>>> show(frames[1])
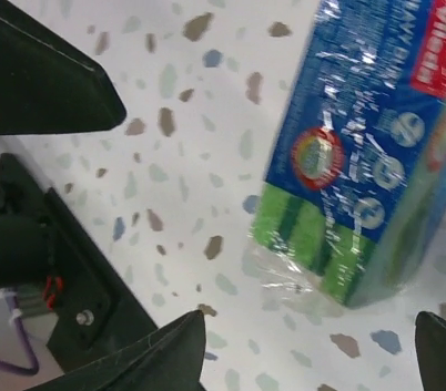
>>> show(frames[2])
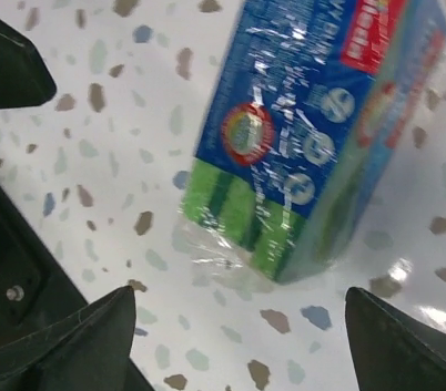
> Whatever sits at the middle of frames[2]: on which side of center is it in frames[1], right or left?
right
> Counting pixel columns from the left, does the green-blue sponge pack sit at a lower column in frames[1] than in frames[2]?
no
